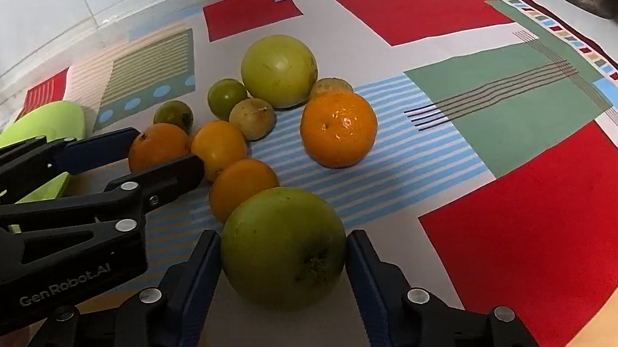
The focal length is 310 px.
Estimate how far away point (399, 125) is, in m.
0.182
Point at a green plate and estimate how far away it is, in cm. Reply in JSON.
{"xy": [55, 120], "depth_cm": 25.0}
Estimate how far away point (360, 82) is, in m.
0.216
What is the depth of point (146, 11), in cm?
33.9
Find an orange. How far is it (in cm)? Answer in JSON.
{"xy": [338, 127], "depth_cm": 14.8}
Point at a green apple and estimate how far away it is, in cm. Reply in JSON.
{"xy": [283, 244], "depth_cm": 9.6}
